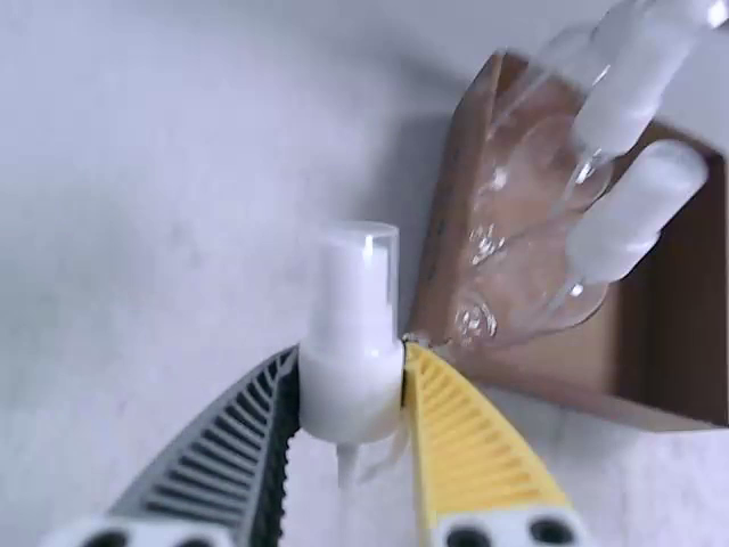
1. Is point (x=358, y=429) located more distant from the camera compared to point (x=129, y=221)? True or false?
False
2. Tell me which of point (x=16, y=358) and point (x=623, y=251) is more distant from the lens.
Point (x=16, y=358)
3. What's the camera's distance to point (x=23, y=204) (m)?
0.226 m
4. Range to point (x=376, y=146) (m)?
0.287 m
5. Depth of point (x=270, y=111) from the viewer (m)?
0.274 m
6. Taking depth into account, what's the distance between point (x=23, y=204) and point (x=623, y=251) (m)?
0.244 m
